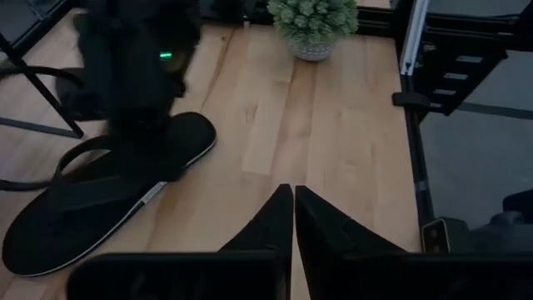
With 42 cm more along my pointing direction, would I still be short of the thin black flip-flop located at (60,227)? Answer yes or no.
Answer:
No.
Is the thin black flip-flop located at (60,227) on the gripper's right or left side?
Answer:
Left.
